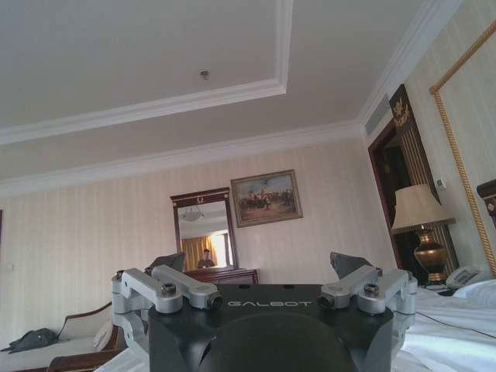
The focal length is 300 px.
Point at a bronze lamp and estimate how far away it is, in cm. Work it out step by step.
Position in the image: (419, 212)
Edges: (397, 191), (447, 257)
Span in the image = sqrt((447 - 397)^2 + (257 - 191)^2) = 83 px
Real span ≈ 55.6 cm
Distance = focal length * real span / span in the image = 300 * 55.6 / 83 = 201.0 cm
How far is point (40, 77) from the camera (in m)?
2.357
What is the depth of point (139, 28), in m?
2.055
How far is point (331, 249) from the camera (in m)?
3.360
